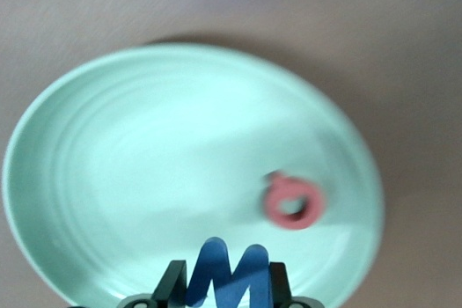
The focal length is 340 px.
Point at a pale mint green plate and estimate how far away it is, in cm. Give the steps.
Position in the image: (96, 168)
Opposite edges: (2, 183), (378, 176)
Apparent span = √((378 - 2)² + (183 - 176)²) = 376 px
Physical span ≈ 20.0 cm
Distance from the camera = focal length × physical span / apparent span = 340 × 20.0 / 376 = 18.1 cm
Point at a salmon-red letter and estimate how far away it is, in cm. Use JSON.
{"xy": [294, 202], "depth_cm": 19.6}
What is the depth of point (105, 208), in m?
0.208
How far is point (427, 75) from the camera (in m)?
0.166
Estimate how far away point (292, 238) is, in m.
0.210
